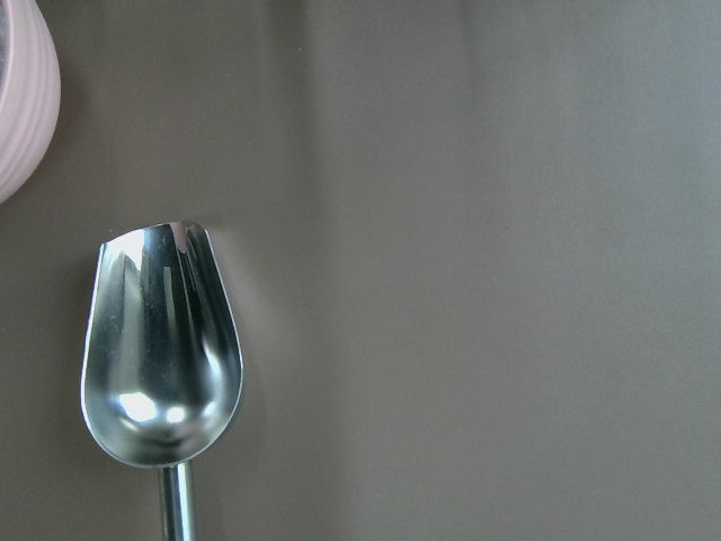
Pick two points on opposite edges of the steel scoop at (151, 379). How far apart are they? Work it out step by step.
Real span: about 9.8 cm
Opposite edges: (81, 375), (242, 385)
Span in the image = sqrt((242 - 81)^2 + (385 - 375)^2) = 161 px
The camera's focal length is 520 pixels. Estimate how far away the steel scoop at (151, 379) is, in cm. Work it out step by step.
Depth = focal length * real span / span in the image = 520 * 9.8 / 161 = 31.7 cm
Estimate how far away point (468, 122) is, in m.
0.334
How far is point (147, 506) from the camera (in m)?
0.339
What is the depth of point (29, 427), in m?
0.345
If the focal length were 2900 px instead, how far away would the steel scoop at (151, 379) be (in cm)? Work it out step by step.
Depth = focal length * real span / span in the image = 2900 * 9.8 / 161 = 176.5 cm
